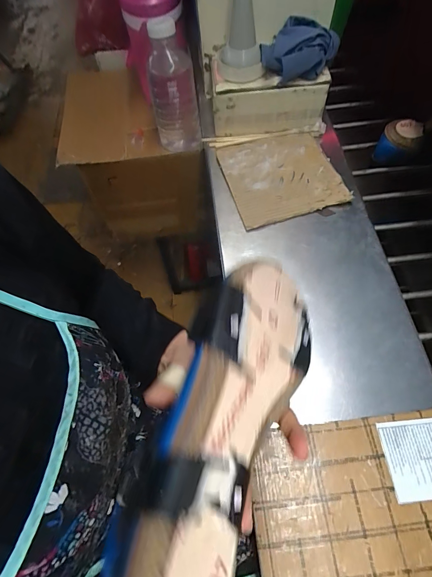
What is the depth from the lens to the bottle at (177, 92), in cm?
63.7
